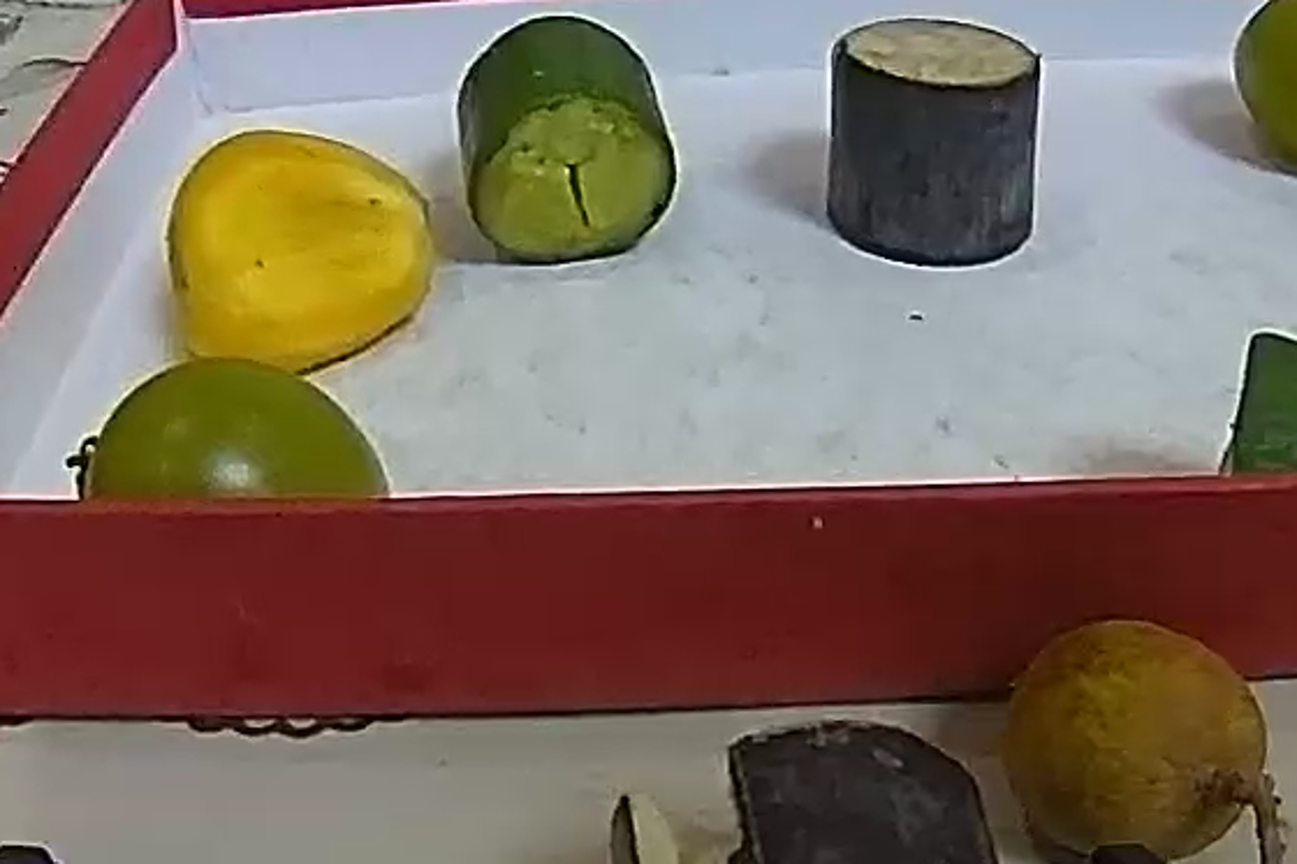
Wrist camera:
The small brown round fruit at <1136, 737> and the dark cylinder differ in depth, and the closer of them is the small brown round fruit.
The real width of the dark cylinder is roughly 1.3 inches.
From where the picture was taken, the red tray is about 7.2 inches away.
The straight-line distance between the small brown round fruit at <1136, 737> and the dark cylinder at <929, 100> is 4.9 inches.
